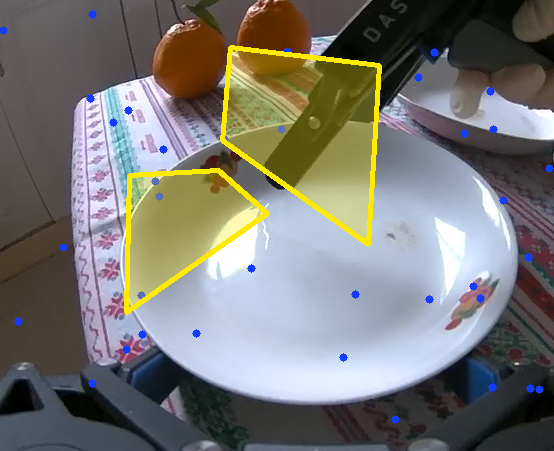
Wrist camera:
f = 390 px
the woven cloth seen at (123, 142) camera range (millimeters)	313
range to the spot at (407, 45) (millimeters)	141
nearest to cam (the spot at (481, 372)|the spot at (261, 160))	spot at (481, 372)
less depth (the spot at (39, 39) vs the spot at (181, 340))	spot at (181, 340)
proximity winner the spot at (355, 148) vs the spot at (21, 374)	spot at (21, 374)
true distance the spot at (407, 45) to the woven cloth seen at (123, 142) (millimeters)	253
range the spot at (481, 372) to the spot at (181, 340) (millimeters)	98
